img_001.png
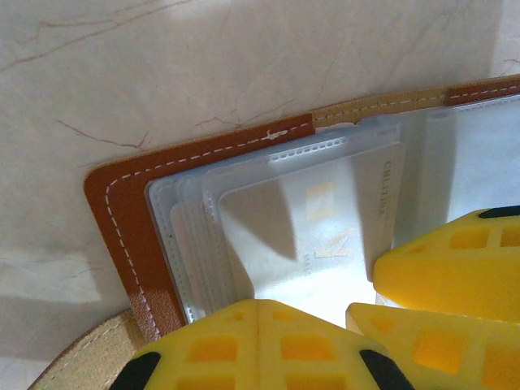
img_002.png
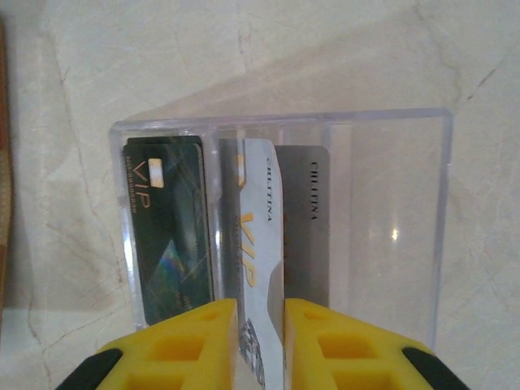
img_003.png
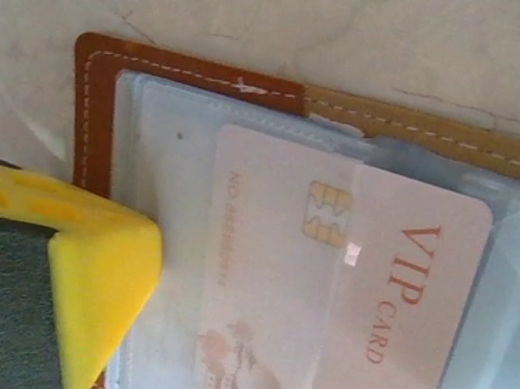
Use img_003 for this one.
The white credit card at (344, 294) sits 11.1cm from the camera.
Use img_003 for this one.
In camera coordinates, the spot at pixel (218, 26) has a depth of 11.6cm.
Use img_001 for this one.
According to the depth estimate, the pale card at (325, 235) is 9.2cm from the camera.
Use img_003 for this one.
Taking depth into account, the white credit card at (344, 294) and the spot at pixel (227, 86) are 4.9cm apart.
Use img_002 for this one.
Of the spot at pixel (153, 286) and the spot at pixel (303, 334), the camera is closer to the spot at pixel (303, 334).
